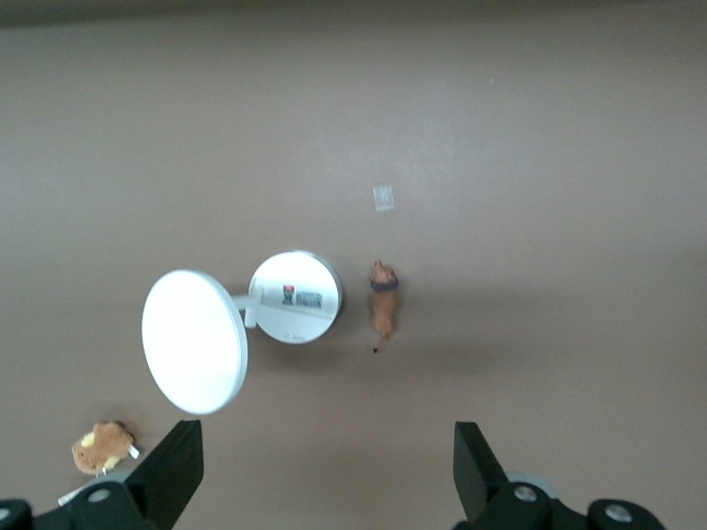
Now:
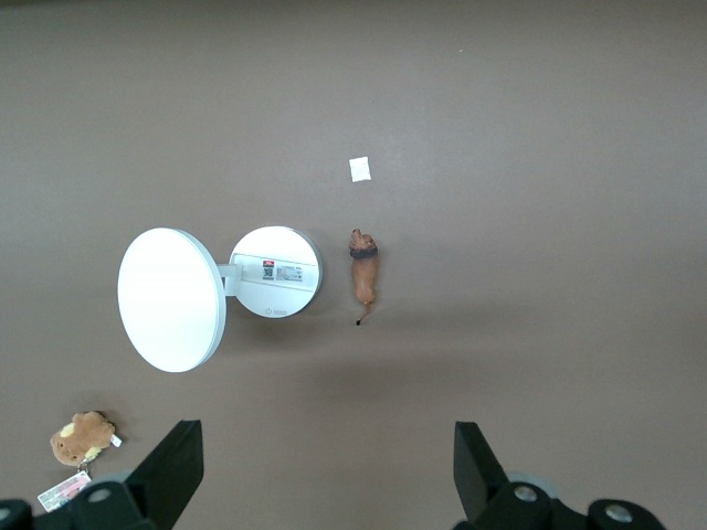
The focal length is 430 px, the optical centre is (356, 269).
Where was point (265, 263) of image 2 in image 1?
[285, 288]
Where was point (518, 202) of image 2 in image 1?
[543, 237]
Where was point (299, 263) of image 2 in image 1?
[319, 290]
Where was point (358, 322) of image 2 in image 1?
[375, 350]
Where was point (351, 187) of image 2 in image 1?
[375, 214]
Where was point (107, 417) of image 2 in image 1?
[126, 428]
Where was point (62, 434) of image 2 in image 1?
[83, 443]
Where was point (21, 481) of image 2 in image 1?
[43, 486]
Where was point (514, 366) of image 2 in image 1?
[531, 401]
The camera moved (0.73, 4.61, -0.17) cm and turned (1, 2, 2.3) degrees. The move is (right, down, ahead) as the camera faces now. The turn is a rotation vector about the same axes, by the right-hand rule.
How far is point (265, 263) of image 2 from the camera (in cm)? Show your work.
In image 1: (285, 288)
Lens distortion: small
Corrected for the turn = (285, 288) rotated by (-1, -2, -2.3) degrees = (270, 299)
Shift in y = 299 - 263 = 36 px
Pixels from centre = 299 - 269 = 30 px
Depth = (focal length · move down - pixels from centre · move ahead) / shift = (430 · 4.61 - 30 · (-0.17)) / 36 = (1982.3 - (-5.1)) / 36 = 1987.4 / 36 = 55.2 cm
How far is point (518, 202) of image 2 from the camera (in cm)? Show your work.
In image 1: (543, 237)
Lens distortion: small
Corrected for the turn = (543, 237) rotated by (-1, -2, -2.3) degrees = (524, 238)
Shift in y = 238 - 202 = 36 px
Pixels from centre = 238 - 269 = -31 px
Depth = (focal length · move down - pixels from centre · move ahead) / shift = (430 · 4.61 - (-31) · (-0.17)) / 36 = (1982.3 - 5.27) / 36 = 1977.03 / 36 = 54.9 cm
